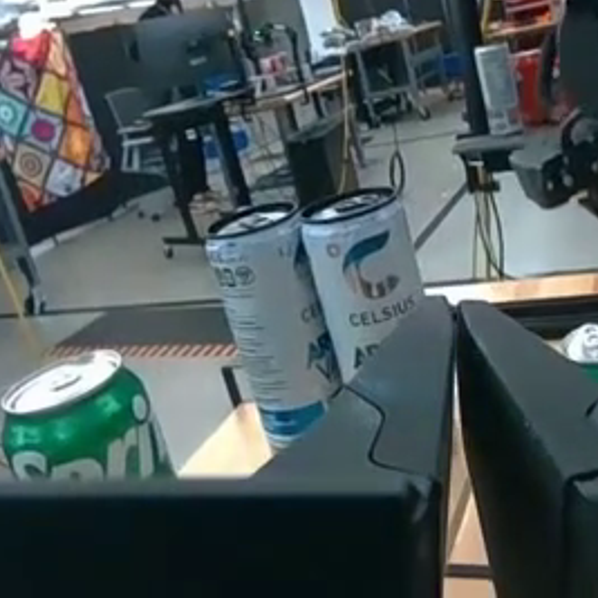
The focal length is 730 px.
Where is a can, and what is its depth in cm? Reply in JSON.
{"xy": [79, 417], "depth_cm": 31.2}
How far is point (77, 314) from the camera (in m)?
3.923
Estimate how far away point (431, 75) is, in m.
5.913
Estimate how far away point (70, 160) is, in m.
5.382
